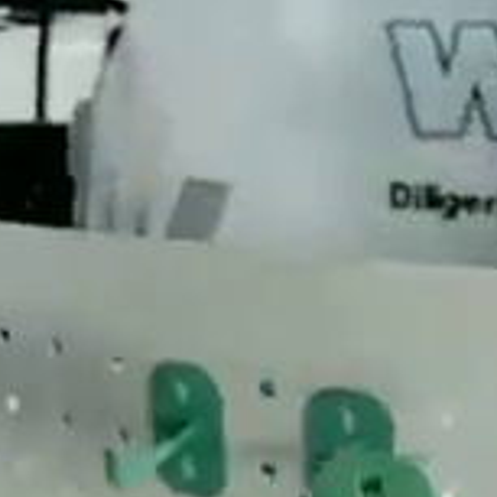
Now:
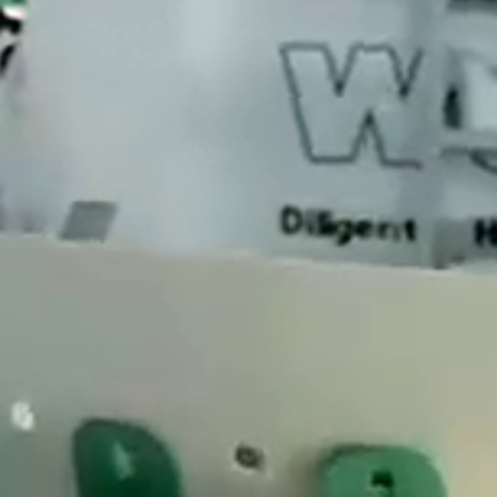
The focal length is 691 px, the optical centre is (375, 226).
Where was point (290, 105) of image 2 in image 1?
[397, 82]
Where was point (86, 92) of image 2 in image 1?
[194, 71]
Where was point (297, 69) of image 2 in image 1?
[403, 46]
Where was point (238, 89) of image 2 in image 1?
[346, 66]
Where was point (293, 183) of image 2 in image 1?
[401, 159]
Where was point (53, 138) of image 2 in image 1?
[163, 116]
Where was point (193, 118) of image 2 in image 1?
[301, 95]
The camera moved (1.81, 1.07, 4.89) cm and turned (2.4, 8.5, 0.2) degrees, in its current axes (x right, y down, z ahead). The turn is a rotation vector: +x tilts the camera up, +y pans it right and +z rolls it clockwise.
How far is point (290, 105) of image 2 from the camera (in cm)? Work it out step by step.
Match in image 1: (397, 82)
Lens distortion: small
Without the rotation = (397, 82) rotated by (-2.4, -8.5, -0.2) degrees = (294, 111)
Parallax in y = 111 − 105 = 6 px, too small to triangulate
Depth by eye ≈ 264.4 cm
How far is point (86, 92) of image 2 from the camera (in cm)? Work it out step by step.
Match in image 1: (194, 71)
Lens distortion: too large to triangulate
Depth by eye ≈ 245.4 cm
